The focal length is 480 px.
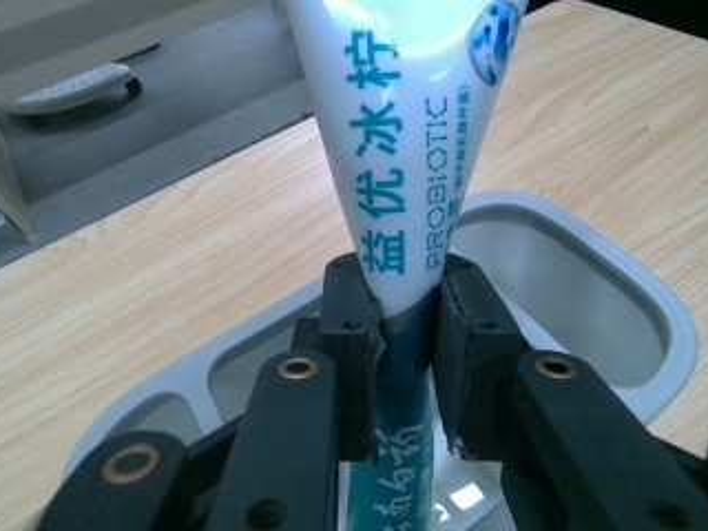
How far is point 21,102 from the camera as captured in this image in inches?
59.93

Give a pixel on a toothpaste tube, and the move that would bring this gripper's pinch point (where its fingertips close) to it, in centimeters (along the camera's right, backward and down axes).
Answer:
(408, 167), offset (0.0, 3.8, -2.3)

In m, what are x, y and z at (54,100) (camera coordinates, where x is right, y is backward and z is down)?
(-0.969, -1.530, -0.532)

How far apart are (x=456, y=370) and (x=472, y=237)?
0.276 feet

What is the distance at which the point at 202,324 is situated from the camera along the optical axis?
0.893 ft

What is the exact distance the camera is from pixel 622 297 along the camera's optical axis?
0.132 meters

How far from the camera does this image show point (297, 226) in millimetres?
312

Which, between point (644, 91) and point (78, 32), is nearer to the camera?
point (644, 91)

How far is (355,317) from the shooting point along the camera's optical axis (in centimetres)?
8.2

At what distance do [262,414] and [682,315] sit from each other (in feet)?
0.354

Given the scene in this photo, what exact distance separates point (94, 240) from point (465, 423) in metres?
0.320

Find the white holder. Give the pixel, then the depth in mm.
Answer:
[591,275], 138 mm

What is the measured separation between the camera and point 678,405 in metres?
0.213

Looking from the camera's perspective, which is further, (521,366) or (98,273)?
(98,273)

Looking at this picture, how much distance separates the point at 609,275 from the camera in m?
0.133

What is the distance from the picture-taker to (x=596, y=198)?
296 millimetres

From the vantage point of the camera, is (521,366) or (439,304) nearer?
(521,366)

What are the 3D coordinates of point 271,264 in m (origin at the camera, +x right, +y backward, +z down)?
(-0.051, -0.294, -0.001)

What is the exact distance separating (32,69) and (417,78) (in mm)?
1320
